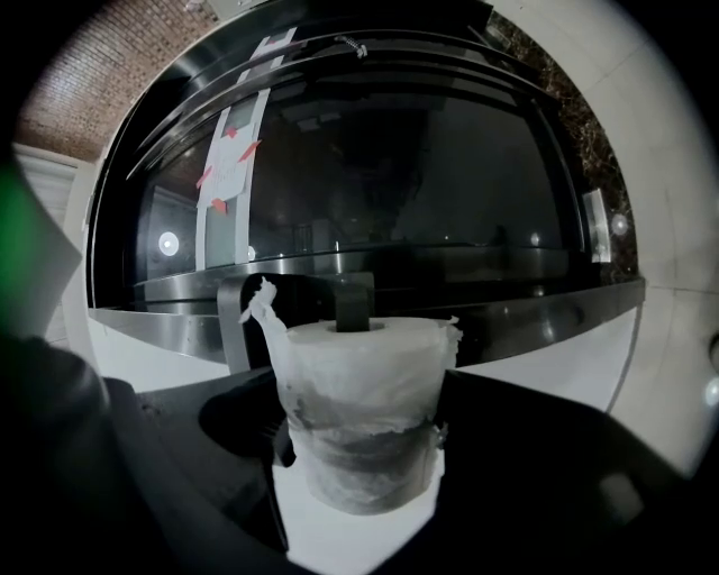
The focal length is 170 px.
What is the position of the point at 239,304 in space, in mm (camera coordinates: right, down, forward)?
(-75, 11, 92)

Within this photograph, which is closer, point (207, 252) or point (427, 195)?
point (427, 195)

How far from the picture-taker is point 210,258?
1.410ft

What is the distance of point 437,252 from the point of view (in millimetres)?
369

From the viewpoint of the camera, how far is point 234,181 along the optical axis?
41.0 centimetres

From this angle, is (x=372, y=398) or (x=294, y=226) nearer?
(x=372, y=398)

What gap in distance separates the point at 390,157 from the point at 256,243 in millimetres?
416

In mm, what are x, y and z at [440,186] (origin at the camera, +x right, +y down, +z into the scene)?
(196, -246, 360)

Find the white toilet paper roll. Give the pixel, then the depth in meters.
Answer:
[363,409], 0.052 meters

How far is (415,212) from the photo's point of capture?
370 millimetres

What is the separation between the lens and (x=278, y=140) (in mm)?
389

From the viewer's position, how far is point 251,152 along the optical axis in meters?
0.399

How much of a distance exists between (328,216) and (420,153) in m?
0.290

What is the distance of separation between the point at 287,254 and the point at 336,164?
26.5cm

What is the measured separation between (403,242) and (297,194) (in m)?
0.298

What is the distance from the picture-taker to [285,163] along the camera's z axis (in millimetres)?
391

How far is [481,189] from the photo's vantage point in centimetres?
34.9

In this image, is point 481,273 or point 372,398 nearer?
point 372,398
